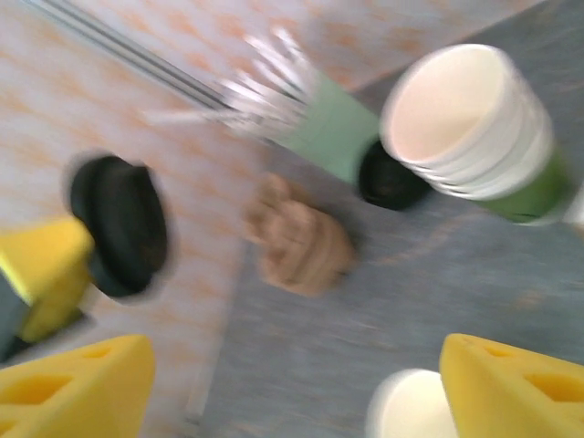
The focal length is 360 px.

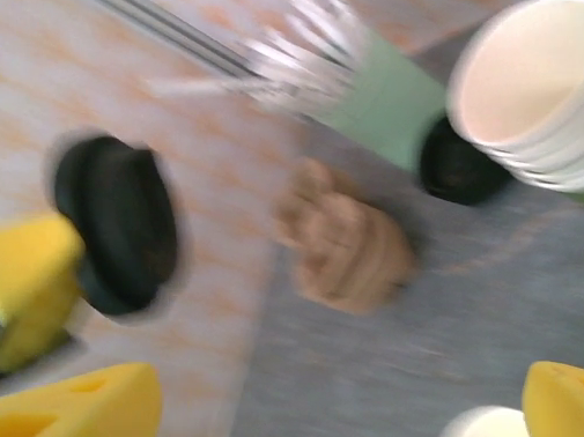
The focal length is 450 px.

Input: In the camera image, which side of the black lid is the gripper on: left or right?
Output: left
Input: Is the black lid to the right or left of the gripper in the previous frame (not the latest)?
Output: right
